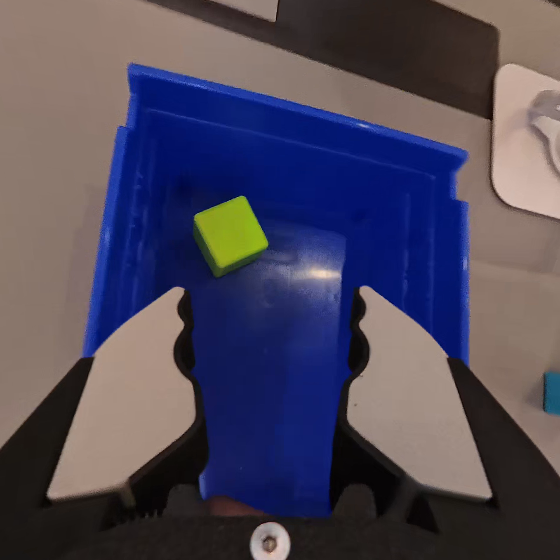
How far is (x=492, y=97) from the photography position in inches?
15.58

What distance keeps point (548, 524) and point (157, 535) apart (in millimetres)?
63

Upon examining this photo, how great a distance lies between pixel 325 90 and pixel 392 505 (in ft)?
1.170

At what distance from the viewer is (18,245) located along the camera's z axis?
244mm

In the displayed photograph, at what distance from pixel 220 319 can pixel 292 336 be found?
2.49 inches

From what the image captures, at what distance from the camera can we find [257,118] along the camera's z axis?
8.32 inches

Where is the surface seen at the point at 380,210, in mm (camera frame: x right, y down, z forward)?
(88, -57, 301)

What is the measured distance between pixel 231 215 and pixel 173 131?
6.2 cm

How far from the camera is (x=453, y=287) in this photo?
0.219m

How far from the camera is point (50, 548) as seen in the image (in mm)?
47

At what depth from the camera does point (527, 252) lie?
0.368 metres

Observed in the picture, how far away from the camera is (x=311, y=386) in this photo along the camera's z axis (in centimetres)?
27.5

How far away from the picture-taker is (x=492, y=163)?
373 mm

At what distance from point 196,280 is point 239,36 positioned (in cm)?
23.0

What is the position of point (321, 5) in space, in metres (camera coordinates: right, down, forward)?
(0.040, -0.264, 0.358)

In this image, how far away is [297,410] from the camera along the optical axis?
268mm

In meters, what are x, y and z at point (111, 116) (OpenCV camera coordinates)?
(-0.136, -0.127, 0.281)
